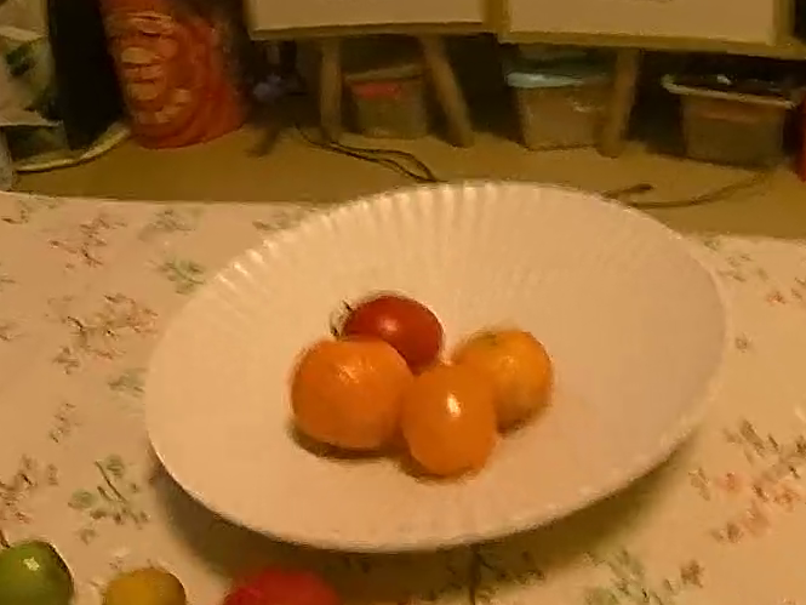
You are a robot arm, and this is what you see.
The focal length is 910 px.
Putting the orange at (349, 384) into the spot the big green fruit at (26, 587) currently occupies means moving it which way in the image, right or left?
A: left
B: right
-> A: left
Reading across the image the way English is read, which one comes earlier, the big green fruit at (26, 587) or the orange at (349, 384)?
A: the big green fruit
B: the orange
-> A: the big green fruit
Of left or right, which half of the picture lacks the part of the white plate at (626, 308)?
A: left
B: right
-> A: left
